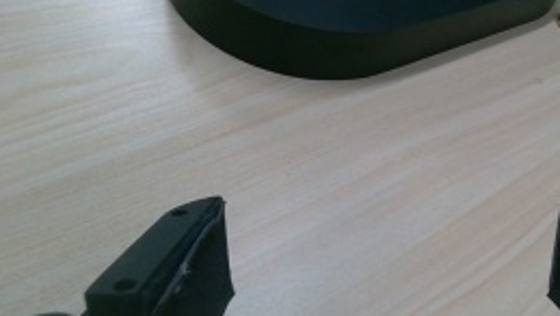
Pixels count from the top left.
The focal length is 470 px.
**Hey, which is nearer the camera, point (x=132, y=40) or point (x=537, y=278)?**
point (x=537, y=278)

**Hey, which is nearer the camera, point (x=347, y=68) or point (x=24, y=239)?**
point (x=24, y=239)

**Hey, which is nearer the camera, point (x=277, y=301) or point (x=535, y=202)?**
point (x=277, y=301)

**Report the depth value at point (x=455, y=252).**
18.2 cm

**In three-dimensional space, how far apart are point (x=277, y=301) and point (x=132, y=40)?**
14.0 cm

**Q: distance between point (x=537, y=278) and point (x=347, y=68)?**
12.9 cm

